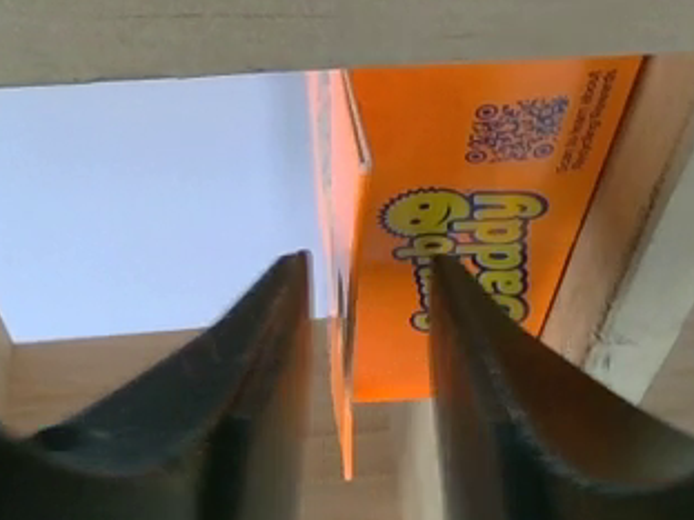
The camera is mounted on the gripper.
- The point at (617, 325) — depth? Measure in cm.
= 14.1
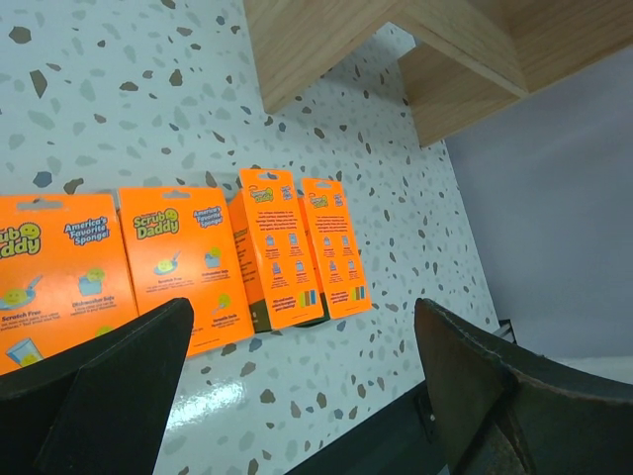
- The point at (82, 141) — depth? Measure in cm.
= 35.1
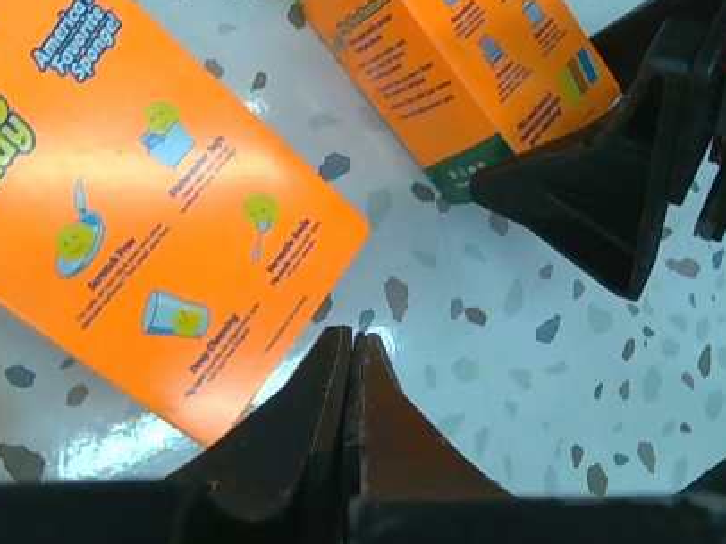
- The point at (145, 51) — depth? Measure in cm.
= 23.3
